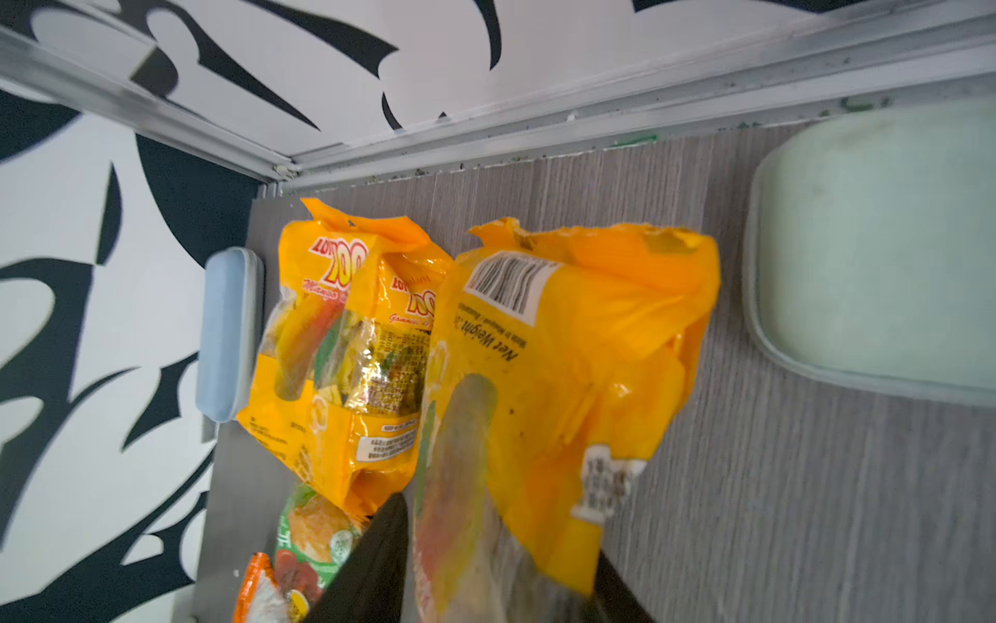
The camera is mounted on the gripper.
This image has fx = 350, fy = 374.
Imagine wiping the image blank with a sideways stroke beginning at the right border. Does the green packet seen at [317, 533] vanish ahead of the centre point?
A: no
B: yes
A
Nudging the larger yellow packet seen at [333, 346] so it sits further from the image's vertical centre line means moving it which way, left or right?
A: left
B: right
A
